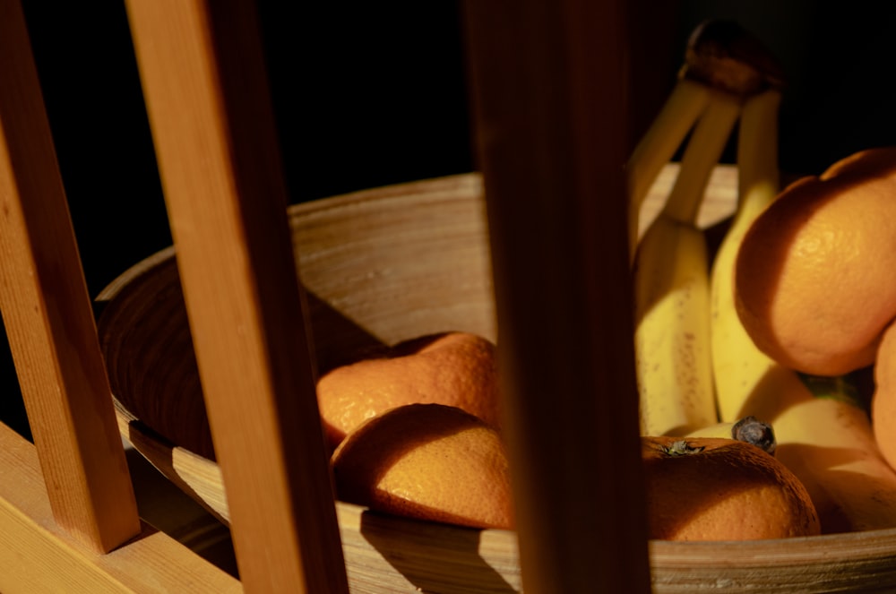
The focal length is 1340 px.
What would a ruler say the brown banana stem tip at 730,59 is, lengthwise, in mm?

43 mm.

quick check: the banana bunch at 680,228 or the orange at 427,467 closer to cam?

The orange.

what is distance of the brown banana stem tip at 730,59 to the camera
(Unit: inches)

21.9 in.

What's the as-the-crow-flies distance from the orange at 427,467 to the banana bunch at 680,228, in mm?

227 mm.

